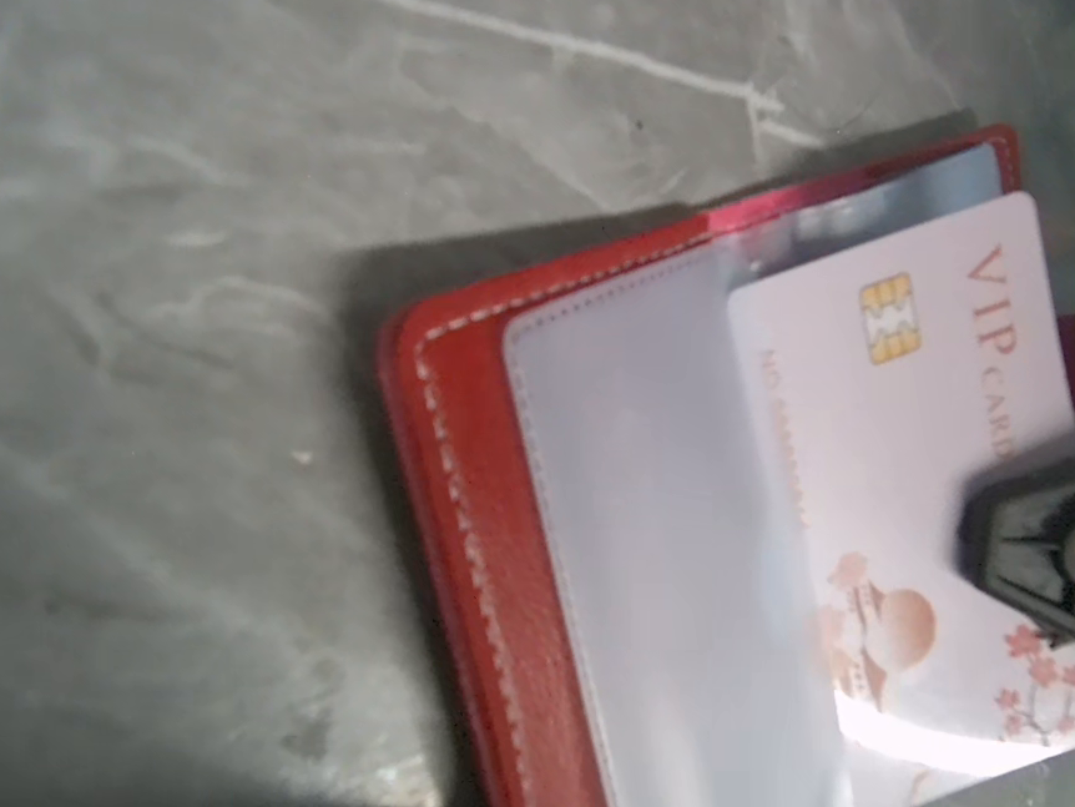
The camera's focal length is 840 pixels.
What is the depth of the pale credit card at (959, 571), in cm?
13.1
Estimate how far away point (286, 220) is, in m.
0.078
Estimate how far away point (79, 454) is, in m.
0.067
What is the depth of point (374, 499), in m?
0.084
